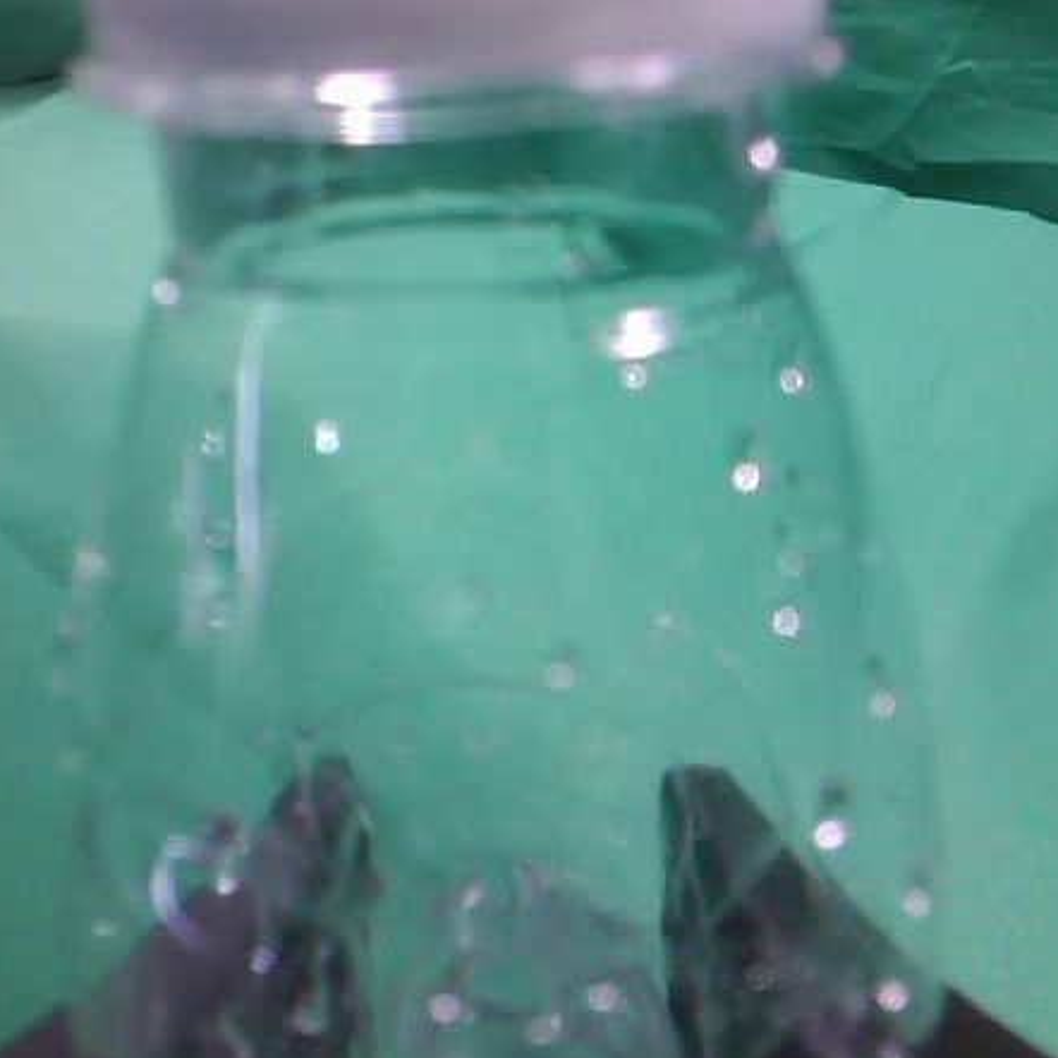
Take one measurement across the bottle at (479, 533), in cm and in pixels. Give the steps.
True size ≈ 20.9 cm
Edges: (87, 533), (872, 533)
Size in pixels = 872 - 87 = 785 px
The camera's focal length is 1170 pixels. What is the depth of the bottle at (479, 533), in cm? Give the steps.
Depth = focal length × true size / size in pixels = 1170 × 20.9 / 785 = 31.2 cm
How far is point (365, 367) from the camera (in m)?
0.385
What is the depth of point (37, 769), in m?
0.249
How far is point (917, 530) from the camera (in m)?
0.293
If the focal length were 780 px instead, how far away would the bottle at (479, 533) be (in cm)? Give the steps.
Depth = focal length × true size / size in pixels = 780 × 20.9 / 785 = 20.8 cm
